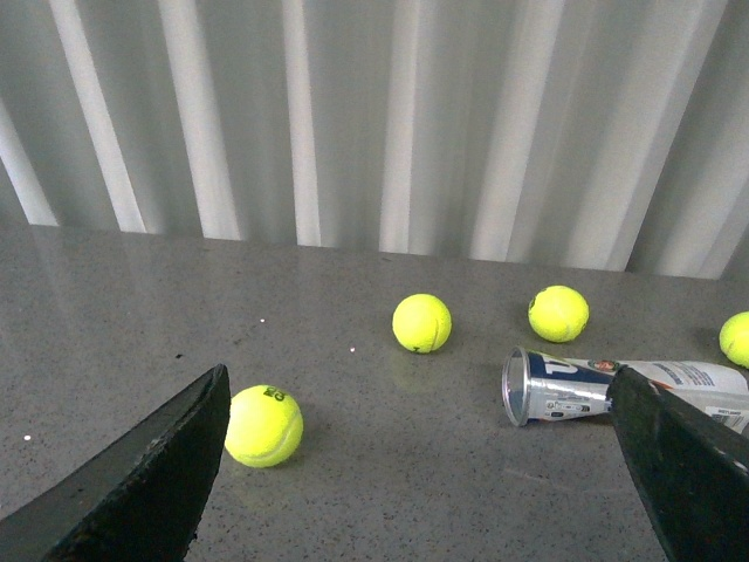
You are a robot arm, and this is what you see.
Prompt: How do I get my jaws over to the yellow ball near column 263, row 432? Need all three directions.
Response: left 94mm, down 210mm and forward 181mm

